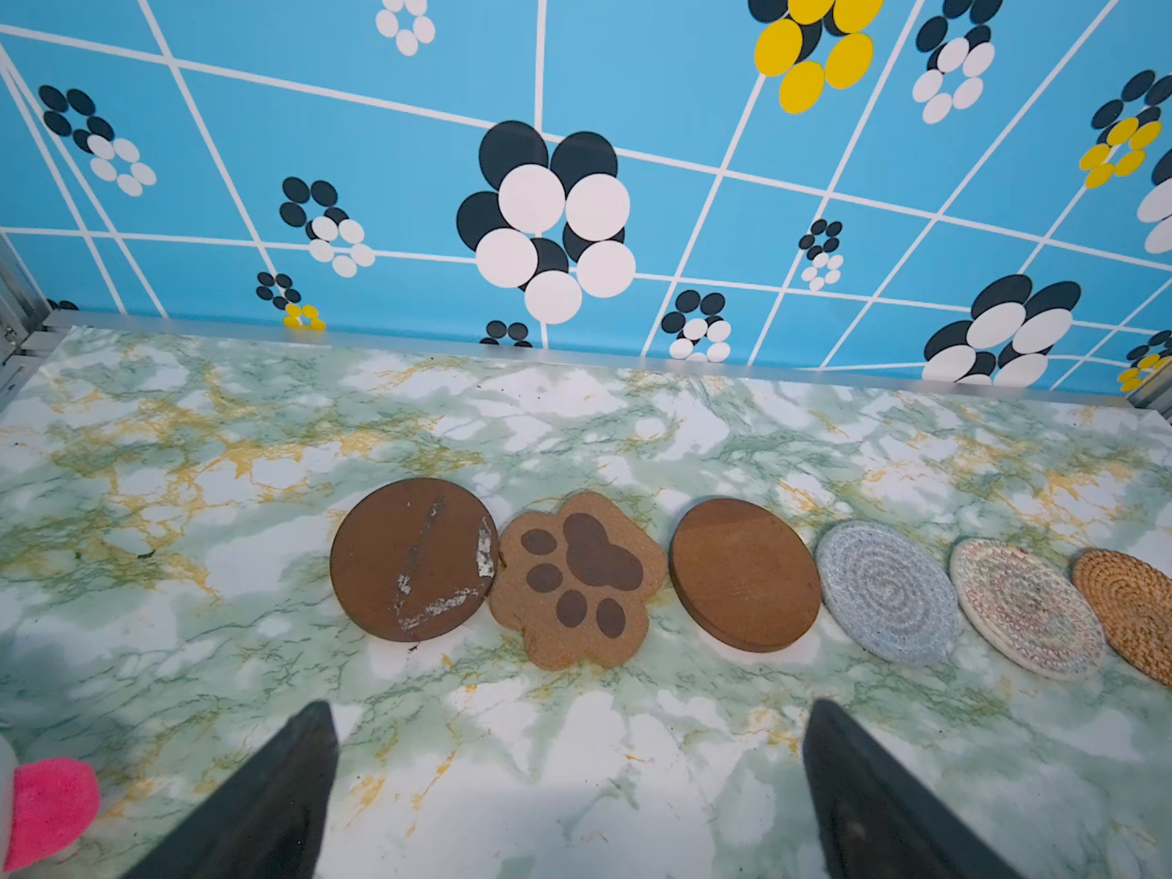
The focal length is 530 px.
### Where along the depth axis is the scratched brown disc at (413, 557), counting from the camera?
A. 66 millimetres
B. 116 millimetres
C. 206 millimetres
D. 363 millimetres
D. 363 millimetres

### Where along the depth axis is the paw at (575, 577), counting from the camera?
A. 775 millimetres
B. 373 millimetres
B. 373 millimetres

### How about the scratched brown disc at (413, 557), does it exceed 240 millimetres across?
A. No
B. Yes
A. No

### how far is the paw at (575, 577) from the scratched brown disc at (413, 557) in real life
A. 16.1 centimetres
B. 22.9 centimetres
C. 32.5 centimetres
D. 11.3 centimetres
D. 11.3 centimetres

